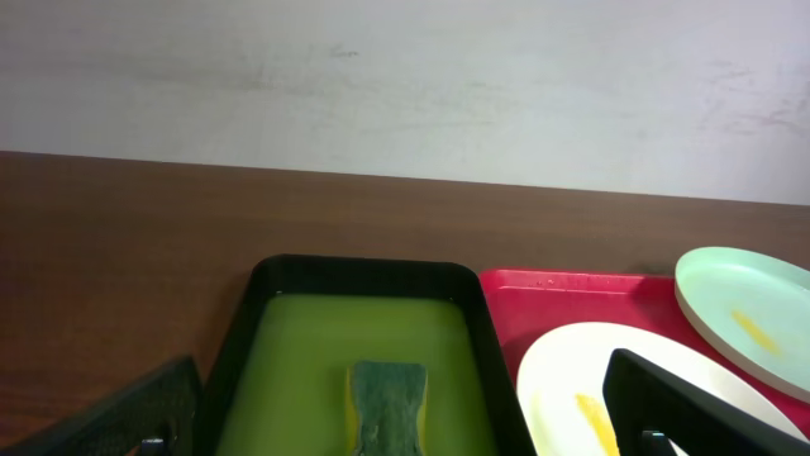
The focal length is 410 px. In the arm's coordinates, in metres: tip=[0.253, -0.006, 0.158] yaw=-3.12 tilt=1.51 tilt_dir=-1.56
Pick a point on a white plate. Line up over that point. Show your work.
White plate: at (563, 365)
Going straight down, the gripper lands: below the picture
Error right in the picture ≈ 0.140 m
Error up in the picture ≈ 0.157 m
Picture right, in the arm's axes = (cos(yaw), sin(yaw)) = (cos(-3.12), sin(-3.12)) = (-1.000, -0.022)
Picture up, in the arm's axes = (-sin(yaw), cos(yaw)) = (0.022, -1.000)
Move = error right × picture right + error up × picture up = 0.140 × (-1.000, -0.022) + 0.157 × (0.022, -1.000) = (-0.137, -0.160) m
Target = tip + move = (0.253, -0.006) + (-0.137, -0.160) = (0.116, -0.166) m
Length of the move = √((-0.137)² + (-0.160)²) = 0.211 m
Lined up to begin with (within 0.02 m)? 0.211 ≥ 0.02, so no
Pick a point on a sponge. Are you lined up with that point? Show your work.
Sponge: at (386, 385)
Going straight down, the gripper lands: below the picture
Error right in the picture ≈ 0.002 m
Error up in the picture ≈ 0.110 m
Picture right, in the arm's axes = (cos(yaw), sin(yaw)) = (cos(-3.12), sin(-3.12)) = (-1.000, -0.022)
Picture up, in the arm's axes = (-sin(yaw), cos(yaw)) = (0.022, -1.000)
Move = error right × picture right + error up × picture up = 0.002 × (-1.000, -0.022) + 0.110 × (0.022, -1.000) = (0.000, -0.110) m
Target = tip + move = (0.253, -0.006) + (0.000, -0.110) = (0.253, -0.116) m
Length of the move = √(0.000² + (-0.110)²) = 0.110 m
Lined up (within 0.02 m)? 0.110 ≥ 0.02, so no
